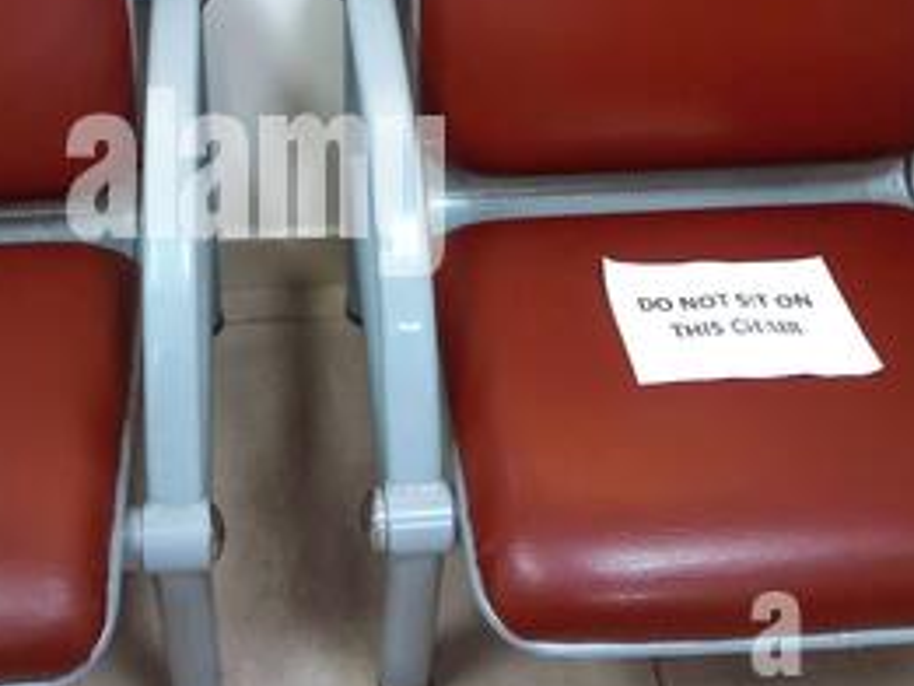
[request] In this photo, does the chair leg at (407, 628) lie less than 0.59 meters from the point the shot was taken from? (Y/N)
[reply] N
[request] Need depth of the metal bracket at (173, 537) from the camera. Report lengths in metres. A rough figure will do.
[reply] 1.3
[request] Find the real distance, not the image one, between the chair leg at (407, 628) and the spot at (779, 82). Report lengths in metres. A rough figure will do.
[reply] 0.5
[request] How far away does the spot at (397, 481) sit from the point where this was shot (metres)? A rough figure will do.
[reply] 1.3
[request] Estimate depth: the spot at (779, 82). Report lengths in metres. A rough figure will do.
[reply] 1.4
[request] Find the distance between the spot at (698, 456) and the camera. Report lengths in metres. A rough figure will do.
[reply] 1.3
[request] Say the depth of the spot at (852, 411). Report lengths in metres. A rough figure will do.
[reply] 1.3
